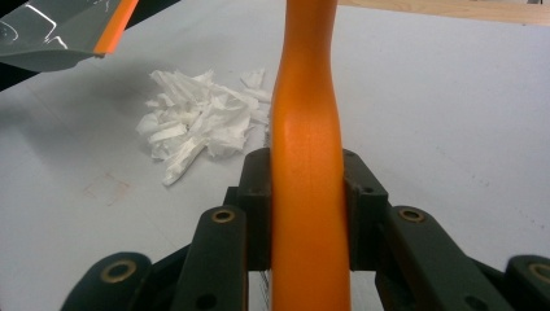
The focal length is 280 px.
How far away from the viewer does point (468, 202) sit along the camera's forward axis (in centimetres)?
18.2

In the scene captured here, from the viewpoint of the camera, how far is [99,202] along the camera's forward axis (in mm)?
248

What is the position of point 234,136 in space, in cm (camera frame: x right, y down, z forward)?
(-3.6, -1.6, 25.2)

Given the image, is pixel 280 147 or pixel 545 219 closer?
pixel 280 147

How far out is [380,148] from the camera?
0.743 ft

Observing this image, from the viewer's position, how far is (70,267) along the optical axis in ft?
0.684

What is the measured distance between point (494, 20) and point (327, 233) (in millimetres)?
384

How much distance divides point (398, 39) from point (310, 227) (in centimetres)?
32.5

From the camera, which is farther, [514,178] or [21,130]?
[21,130]

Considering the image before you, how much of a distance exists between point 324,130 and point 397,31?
31.9cm

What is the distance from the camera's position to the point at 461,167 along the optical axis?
200mm

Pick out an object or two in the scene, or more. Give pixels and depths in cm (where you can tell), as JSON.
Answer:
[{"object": "orange brush handle", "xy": [309, 149], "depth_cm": 8.6}, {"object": "dustpan", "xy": [65, 35]}]

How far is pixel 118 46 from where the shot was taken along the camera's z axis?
1.613 feet

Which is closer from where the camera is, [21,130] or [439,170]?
[439,170]

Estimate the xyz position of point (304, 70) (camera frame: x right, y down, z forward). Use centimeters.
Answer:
(1.0, -2.8, 9.3)

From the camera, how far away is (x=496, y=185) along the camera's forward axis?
18.6 cm

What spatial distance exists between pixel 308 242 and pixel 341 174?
0.075 feet

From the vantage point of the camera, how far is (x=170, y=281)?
0.209 ft
